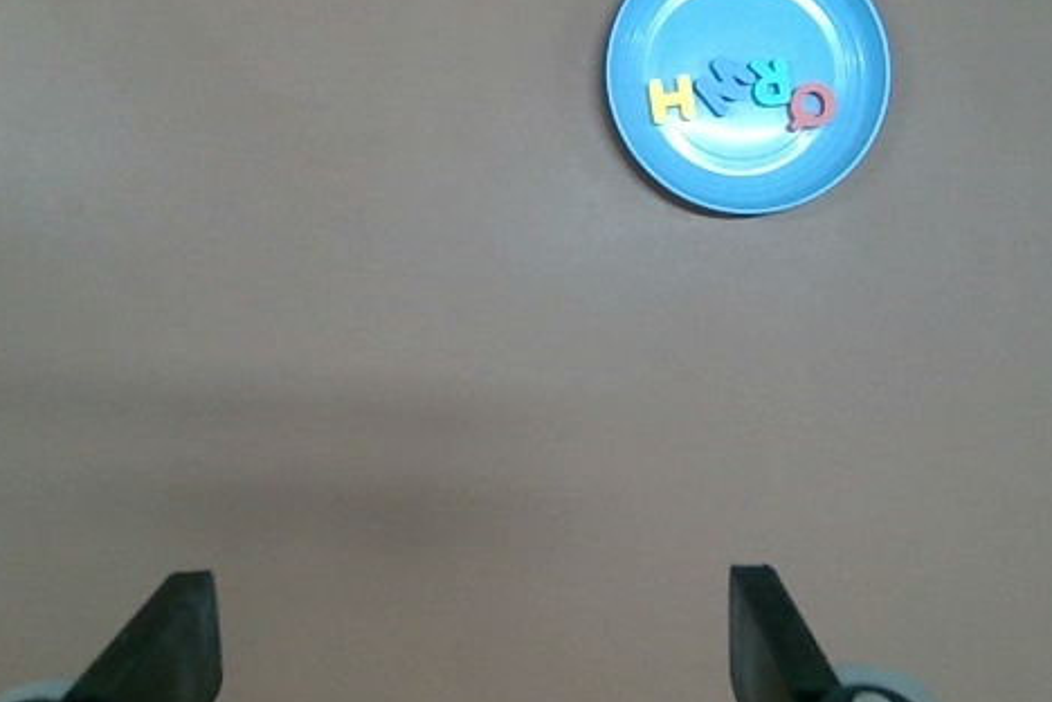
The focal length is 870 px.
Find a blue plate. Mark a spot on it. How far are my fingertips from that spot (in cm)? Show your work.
Where the fingertips would meet: at (475, 579), depth ≈ 16.4 cm
Blue plate: at (749, 68), depth ≈ 61.8 cm
Forward = object depth − fingertip depth = 61.8 − 16.4 = 45.4 cm
Right of the fingertips ≈ 16.5 cm
Down from the fingertips ≈ -19.8 cm
Total distance = √(forward² + right² + down²) = √(45.4² + 16.5² + (-19.8)²) = 52.2 cm
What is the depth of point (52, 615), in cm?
62.3
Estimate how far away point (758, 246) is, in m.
0.623
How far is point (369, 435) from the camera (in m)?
0.622
